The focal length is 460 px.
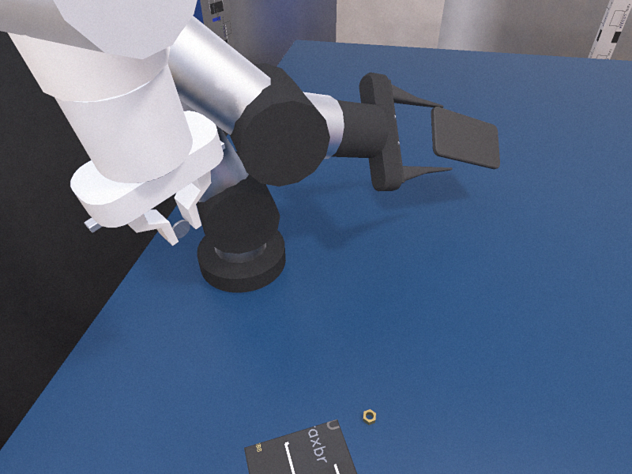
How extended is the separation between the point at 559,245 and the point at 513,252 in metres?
0.076

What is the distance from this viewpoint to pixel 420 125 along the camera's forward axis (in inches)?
38.60

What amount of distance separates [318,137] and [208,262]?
0.839 feet

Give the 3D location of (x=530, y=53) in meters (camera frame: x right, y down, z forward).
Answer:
(1.085, -0.929, 2.307)

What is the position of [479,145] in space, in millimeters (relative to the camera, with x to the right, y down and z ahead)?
(247, -138, 687)

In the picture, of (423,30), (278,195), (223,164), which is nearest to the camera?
(223,164)

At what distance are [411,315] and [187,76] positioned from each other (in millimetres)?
388

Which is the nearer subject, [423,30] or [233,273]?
[233,273]

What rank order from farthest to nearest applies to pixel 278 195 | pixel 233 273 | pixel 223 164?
pixel 278 195 → pixel 233 273 → pixel 223 164

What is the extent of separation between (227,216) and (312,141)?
0.148 m

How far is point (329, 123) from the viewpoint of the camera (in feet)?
1.602

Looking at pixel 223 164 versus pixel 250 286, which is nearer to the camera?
pixel 223 164

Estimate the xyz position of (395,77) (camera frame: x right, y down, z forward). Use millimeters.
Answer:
(205, -413, 1178)

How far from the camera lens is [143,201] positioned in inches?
12.64

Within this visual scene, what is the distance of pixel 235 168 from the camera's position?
0.535 m

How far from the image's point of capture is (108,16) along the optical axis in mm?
202

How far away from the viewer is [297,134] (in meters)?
0.449

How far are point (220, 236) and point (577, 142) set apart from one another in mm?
765

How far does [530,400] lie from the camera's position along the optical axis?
1.645 feet

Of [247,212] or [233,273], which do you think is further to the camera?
[233,273]

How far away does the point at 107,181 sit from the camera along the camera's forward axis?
31.2 cm

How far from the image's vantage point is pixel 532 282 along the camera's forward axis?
633mm

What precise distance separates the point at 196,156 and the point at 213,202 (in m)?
0.198
